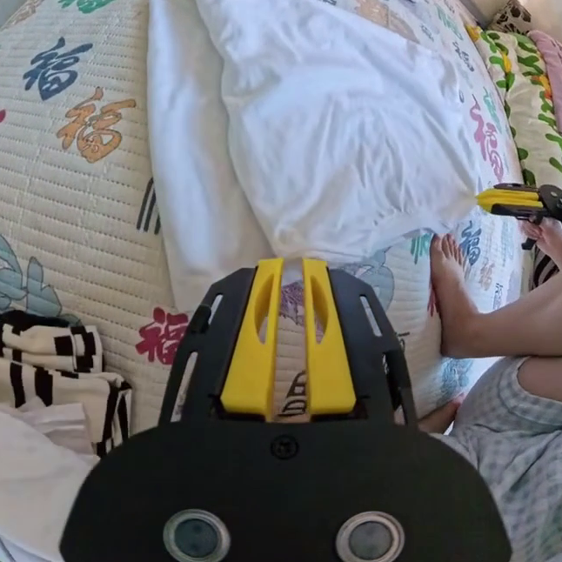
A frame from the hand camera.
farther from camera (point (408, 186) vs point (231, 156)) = Point (408, 186)
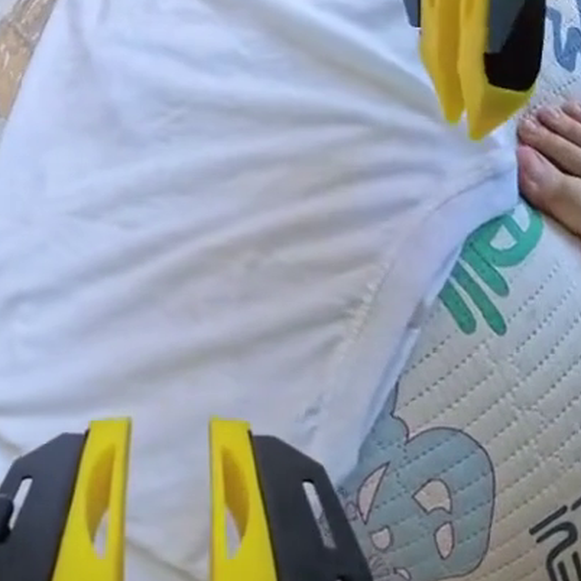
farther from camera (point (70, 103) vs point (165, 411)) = Point (70, 103)
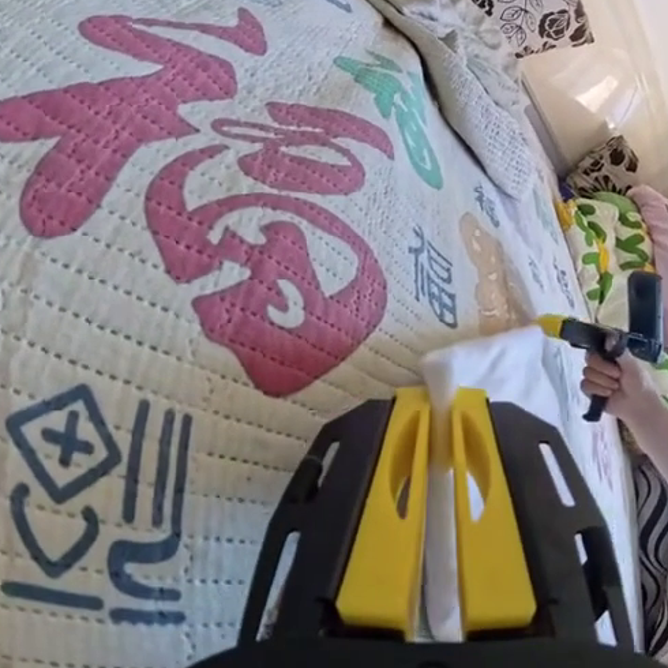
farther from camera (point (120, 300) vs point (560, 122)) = Point (560, 122)
